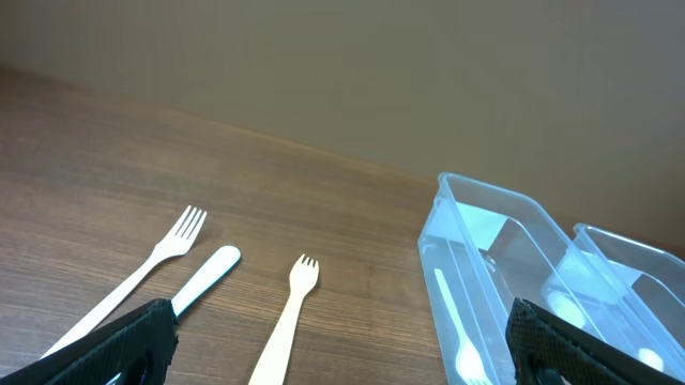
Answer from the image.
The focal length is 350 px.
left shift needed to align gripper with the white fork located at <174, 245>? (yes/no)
Yes.
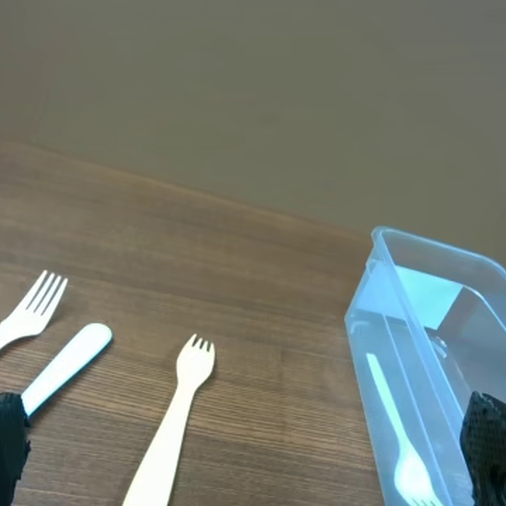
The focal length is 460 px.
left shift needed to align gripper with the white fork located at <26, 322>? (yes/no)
Yes.
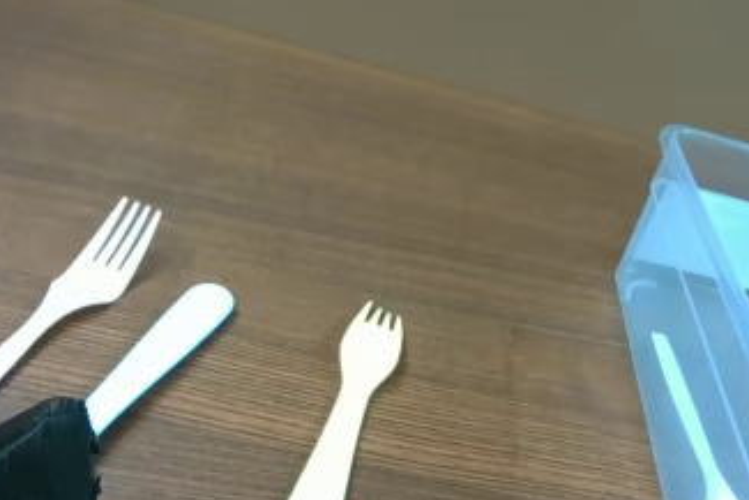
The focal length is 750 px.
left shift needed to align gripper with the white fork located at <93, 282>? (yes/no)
Yes.
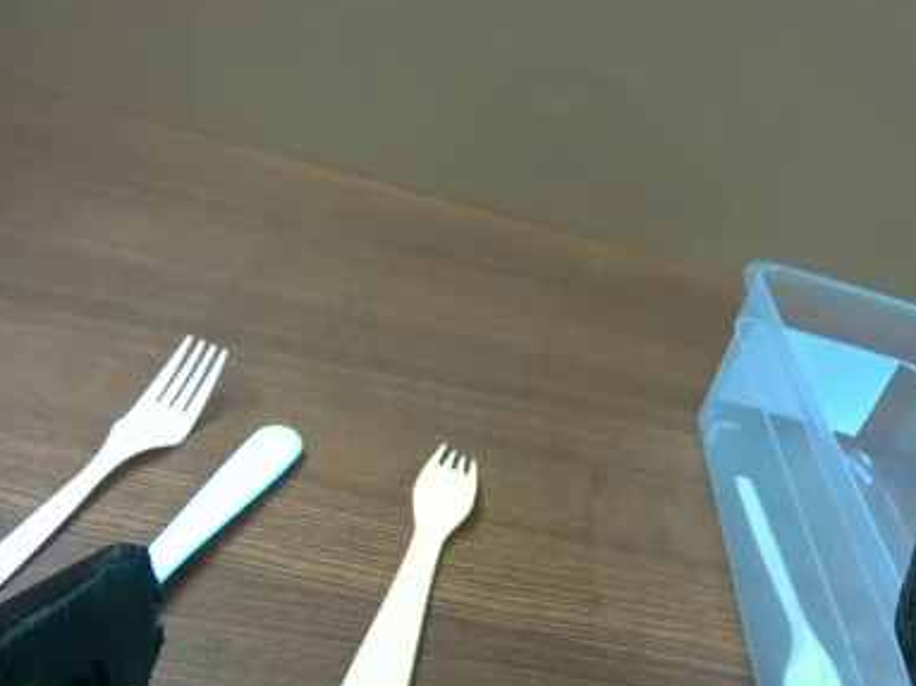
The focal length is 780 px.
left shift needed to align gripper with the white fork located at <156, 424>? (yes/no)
Yes.
